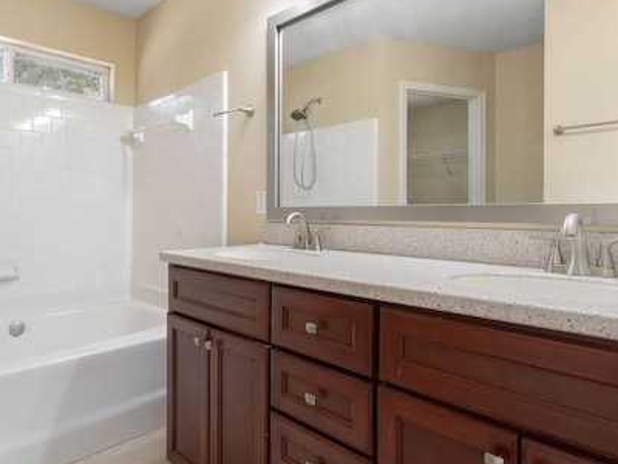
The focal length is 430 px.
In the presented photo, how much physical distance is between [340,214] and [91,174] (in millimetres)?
1922

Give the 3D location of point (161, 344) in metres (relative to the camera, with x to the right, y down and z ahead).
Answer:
(-0.75, 0.56, 2.11)

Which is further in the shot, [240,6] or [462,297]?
[240,6]

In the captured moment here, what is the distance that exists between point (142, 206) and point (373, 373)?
7.71 feet

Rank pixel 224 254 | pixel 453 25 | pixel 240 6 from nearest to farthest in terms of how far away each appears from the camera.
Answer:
pixel 453 25 < pixel 224 254 < pixel 240 6

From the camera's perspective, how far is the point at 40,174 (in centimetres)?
254

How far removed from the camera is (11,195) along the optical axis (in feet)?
7.95

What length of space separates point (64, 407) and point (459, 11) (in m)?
2.21

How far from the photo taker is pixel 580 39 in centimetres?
124

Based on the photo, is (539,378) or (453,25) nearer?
(539,378)

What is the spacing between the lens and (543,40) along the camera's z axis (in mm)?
1297

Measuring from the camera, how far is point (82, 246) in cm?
276

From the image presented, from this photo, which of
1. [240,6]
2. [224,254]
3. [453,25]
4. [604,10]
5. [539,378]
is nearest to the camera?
[539,378]

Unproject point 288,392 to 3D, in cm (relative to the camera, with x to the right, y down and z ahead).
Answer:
(-6, 44, 121)

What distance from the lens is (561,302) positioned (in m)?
0.78

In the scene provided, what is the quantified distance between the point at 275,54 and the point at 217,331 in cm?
132

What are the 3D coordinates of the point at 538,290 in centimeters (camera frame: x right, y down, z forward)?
(59, 15, 118)

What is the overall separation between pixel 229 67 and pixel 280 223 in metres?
0.93

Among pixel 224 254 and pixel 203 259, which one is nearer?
pixel 203 259

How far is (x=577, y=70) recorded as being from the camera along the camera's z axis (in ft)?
4.09

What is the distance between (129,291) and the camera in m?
3.00

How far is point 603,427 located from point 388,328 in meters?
0.39

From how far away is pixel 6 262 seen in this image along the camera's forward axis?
7.89 feet
